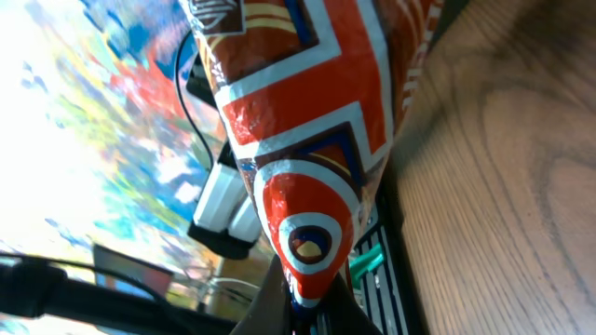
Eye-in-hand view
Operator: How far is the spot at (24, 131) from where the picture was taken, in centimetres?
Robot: 117.0 cm.
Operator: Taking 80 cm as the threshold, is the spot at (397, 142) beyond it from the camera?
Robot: Nope.
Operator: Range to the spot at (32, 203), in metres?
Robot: 1.451 m.
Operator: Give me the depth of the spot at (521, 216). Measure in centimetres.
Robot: 23.2 cm.
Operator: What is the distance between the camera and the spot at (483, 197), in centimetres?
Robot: 27.0 cm.
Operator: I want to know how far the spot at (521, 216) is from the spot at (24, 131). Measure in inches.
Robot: 61.4 in.
